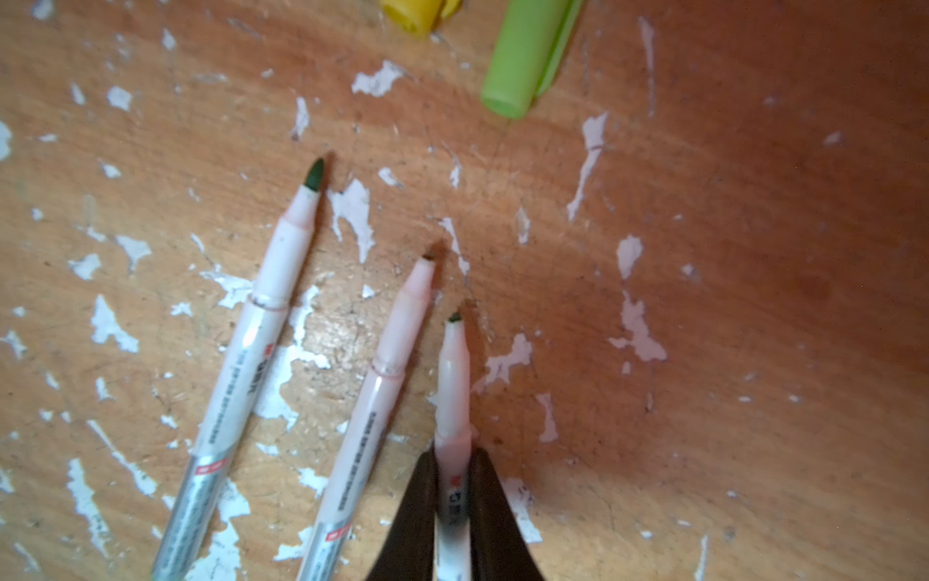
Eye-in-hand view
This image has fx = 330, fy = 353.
1. if the gripper stays where it is, does the green pen cap at (537, 27) have to go left to line up with it? Answer yes or no.
Yes.
2. Would 3 cm of travel straight ahead put the fingertips further forward than the green pen cap at (537, 27)? Answer yes or no.
Yes.
